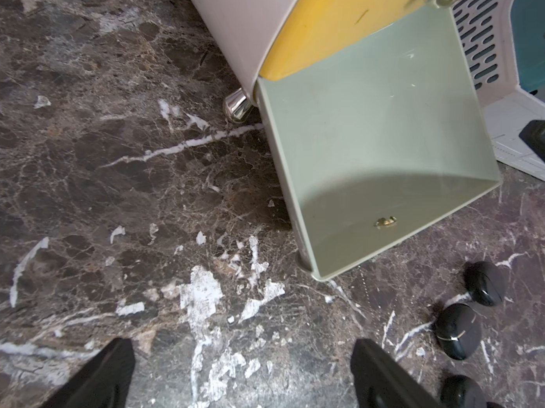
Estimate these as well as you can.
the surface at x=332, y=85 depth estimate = 230 mm
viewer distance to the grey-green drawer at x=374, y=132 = 251 mm
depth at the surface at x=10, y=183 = 153 mm
